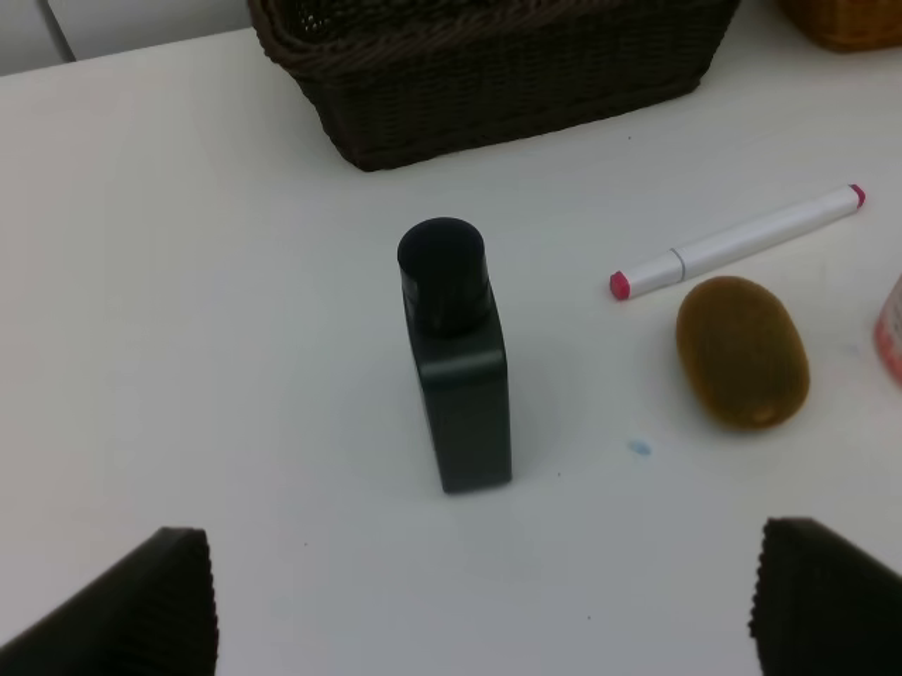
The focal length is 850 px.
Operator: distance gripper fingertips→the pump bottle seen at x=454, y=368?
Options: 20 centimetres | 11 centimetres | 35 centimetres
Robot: 20 centimetres
